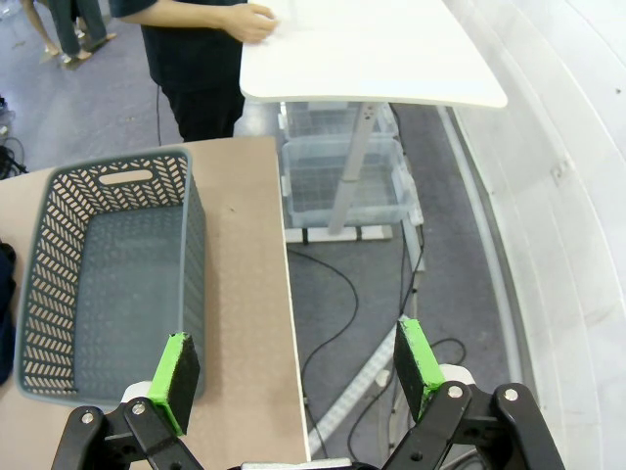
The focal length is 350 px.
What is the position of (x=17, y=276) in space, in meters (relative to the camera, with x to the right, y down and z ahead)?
(-0.500, 0.054, 0.448)

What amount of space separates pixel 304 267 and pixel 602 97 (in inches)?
49.55

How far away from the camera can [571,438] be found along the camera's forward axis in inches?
35.43

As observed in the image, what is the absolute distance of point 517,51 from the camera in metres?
1.128

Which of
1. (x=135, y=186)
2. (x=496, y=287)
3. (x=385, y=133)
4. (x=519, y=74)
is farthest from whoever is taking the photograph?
(x=385, y=133)

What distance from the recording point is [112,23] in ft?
7.088

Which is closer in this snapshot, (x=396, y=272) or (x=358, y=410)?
(x=358, y=410)

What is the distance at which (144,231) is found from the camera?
49.0 cm

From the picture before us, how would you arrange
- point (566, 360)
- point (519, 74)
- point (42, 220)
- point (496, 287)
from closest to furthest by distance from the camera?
1. point (42, 220)
2. point (566, 360)
3. point (519, 74)
4. point (496, 287)

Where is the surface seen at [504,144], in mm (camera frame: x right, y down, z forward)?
(838, -438, 1362)

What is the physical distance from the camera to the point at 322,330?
4.338 ft

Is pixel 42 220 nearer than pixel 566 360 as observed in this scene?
Yes

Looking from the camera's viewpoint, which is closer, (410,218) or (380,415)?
(380,415)

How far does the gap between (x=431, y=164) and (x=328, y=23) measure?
1.094m

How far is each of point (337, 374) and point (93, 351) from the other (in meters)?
0.991

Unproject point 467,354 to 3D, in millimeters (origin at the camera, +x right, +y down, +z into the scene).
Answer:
(623, 447, 1300)

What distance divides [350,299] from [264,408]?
3.260ft

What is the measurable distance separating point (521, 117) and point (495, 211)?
1.523 ft

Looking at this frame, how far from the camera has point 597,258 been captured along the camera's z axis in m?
0.876

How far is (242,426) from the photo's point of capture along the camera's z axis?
0.394 metres

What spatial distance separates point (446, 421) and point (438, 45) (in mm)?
891

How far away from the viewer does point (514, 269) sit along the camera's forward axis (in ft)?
4.448

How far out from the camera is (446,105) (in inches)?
26.23
